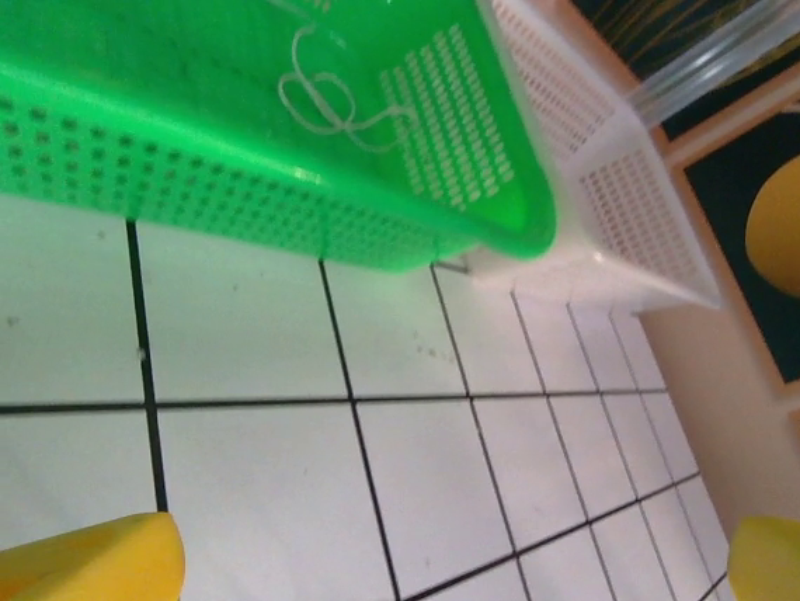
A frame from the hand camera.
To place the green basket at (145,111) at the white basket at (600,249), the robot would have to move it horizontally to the right in the image.
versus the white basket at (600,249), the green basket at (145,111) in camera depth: closer
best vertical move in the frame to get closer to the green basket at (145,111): up
